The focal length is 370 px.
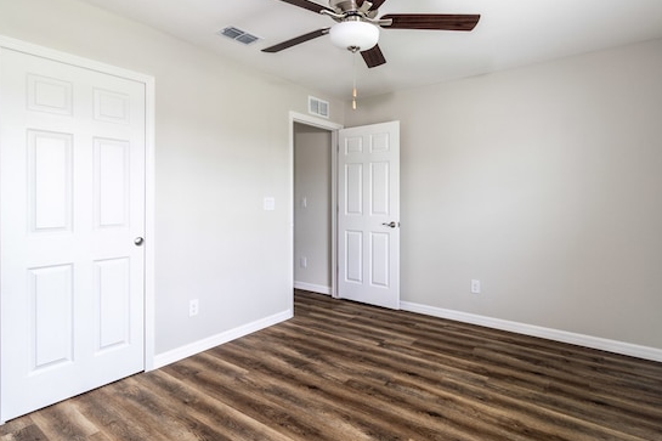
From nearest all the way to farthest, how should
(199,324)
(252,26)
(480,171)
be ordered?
1. (252,26)
2. (199,324)
3. (480,171)

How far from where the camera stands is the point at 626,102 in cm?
284

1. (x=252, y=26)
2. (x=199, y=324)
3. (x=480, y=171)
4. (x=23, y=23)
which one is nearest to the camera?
(x=23, y=23)

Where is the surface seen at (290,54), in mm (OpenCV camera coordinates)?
(-337, -1399, 3024)

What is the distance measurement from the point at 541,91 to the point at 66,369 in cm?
416

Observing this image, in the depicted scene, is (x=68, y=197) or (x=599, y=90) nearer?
(x=68, y=197)

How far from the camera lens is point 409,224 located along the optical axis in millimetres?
4027

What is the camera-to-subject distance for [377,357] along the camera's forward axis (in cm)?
286

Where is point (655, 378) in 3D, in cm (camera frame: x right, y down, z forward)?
(223, 108, 254)

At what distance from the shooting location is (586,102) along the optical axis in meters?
3.00

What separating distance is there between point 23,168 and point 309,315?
2723mm

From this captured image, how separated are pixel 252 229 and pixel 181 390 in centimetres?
147

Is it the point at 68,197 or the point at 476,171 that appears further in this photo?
the point at 476,171

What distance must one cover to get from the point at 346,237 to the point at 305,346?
1608 millimetres

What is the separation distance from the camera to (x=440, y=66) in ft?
10.7

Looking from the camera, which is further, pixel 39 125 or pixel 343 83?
pixel 343 83

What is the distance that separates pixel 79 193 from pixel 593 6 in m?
3.44

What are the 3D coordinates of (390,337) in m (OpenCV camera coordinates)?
(0.53, 1.04, 3.30)

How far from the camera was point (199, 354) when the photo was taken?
296 cm

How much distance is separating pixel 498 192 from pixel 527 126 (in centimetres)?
64

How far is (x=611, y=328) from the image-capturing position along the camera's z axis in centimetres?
298

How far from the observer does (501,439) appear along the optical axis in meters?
1.89

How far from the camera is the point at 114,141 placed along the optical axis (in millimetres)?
2436
